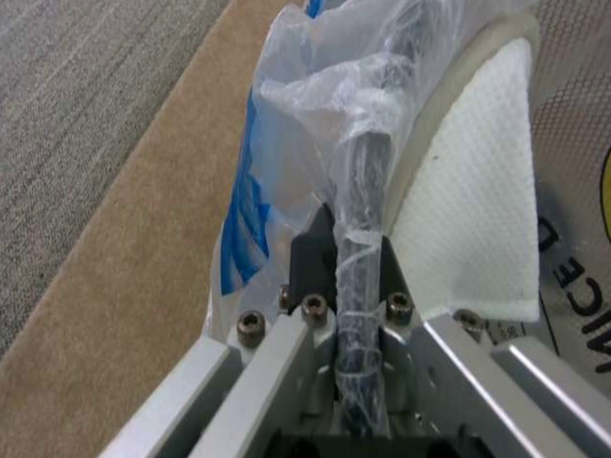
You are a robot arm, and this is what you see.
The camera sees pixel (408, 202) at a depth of 14.8 centimetres.
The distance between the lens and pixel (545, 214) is 20.0 centimetres.
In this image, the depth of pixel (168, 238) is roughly 40.1 centimetres.
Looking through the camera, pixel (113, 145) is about 44.7 centimetres away.
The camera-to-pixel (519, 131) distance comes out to 13.2 centimetres.
